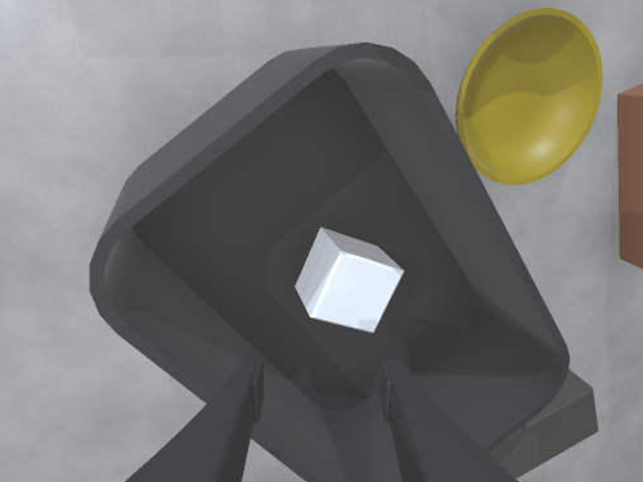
[INFO] the bowl at pixel x=529, y=95 lateral position vs fingertips: 0.122 m right
[INFO] the bin at pixel x=260, y=241 offset left or right of the gripper: 0.035 m left
[INFO] forward end effector travel left to the bowl at pixel x=529, y=95: 0.150 m
[INFO] fingertip distance (the block at pixel x=347, y=280): 0.091 m
[INFO] tool-frame planar fingertip move to the spot at pixel x=152, y=260: 0.087 m left, 0.013 m up
[INFO] fingers to the spot at pixel x=152, y=260 forward along the gripper's axis: 0.092 m
